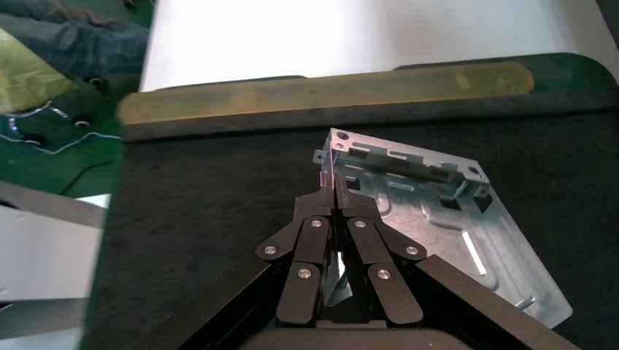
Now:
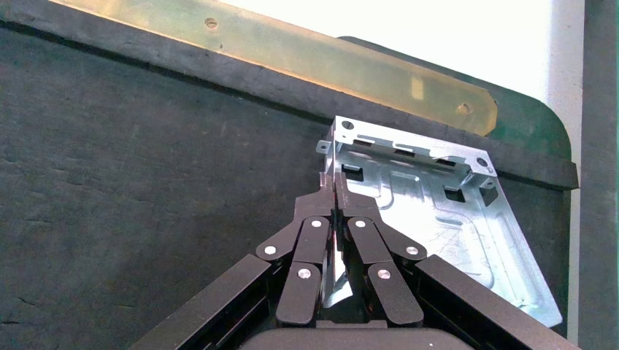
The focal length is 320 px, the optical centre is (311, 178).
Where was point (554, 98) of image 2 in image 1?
[587, 46]
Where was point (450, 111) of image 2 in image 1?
[493, 86]
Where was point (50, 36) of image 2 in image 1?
[231, 133]
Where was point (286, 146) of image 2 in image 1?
hidden
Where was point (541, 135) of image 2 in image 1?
[580, 76]
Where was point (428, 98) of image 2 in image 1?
[473, 84]
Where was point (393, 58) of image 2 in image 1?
[437, 68]
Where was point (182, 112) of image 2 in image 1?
[315, 149]
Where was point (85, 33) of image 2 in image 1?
[248, 124]
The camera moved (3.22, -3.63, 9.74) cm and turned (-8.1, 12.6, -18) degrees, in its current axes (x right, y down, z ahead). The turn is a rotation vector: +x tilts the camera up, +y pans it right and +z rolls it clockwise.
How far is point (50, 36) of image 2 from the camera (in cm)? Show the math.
Match in image 1: (231, 133)
Lens distortion: small
Corrected for the turn = (231, 133) rotated by (8.1, -12.6, 18) degrees = (175, 43)
Parallax in x = 175 - 50 = 125 px
Pixels from centre = 175 - 311 = -136 px
Depth = (focal length * move right - pixels from centre * move ahead) / parallax = (320 * 3.22 - (-136) * 9.74) / 125 = (1030.4 - (-1324.64)) / 125 = 2355.04 / 125 = 18.8 cm
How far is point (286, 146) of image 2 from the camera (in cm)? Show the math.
Match in image 1: hidden, so can't triangulate
Depth by eye ≈ 19.9 cm
